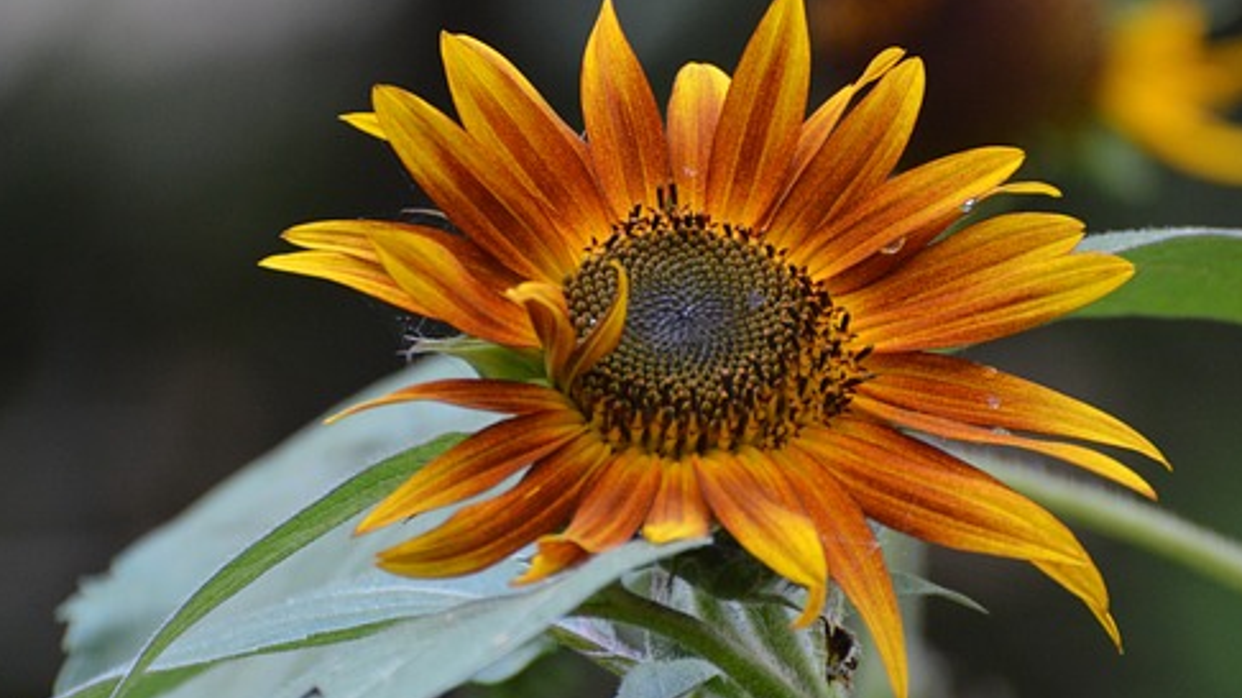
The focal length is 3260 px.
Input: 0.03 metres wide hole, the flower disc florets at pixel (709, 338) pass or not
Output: No.
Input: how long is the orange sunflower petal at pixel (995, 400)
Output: 0.041 metres.
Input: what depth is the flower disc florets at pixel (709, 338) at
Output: 0.453 metres.
